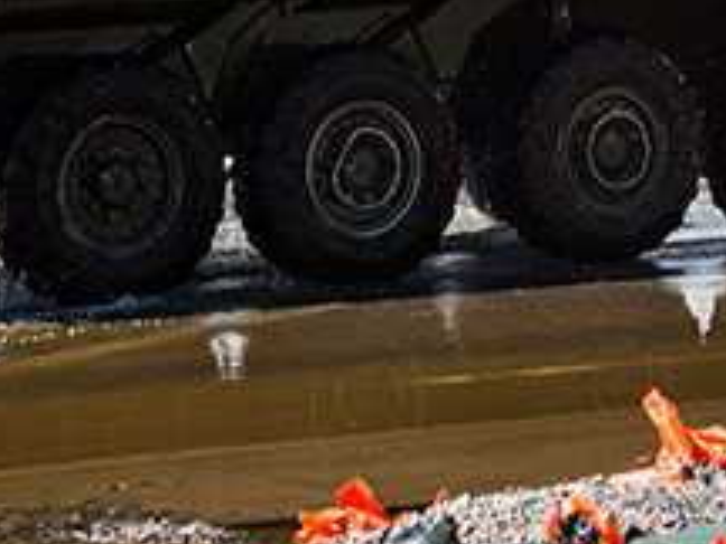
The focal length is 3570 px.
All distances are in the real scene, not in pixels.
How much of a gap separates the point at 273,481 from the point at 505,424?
1.29 m

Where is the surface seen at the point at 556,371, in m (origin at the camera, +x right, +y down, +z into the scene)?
(0.76, 0.39, 14.07)

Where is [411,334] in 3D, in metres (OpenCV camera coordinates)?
(0.21, 0.27, 15.52)

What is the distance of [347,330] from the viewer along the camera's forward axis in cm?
1569

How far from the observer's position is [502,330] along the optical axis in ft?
50.9

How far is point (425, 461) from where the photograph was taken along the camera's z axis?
39.1ft

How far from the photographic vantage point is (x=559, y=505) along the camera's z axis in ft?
33.0

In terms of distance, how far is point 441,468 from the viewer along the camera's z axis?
11.8m

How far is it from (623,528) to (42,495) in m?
2.82

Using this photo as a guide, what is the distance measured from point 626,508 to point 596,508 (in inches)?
20.9

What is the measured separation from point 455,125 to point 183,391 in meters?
4.58

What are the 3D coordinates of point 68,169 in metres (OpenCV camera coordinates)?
(-1.36, -0.48, 16.81)

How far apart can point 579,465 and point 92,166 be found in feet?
18.8

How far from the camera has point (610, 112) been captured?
18.0 m

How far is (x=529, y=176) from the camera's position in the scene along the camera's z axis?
17.8 meters

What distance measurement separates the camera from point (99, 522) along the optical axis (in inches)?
434

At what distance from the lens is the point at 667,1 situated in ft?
61.5

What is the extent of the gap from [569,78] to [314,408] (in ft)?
16.1
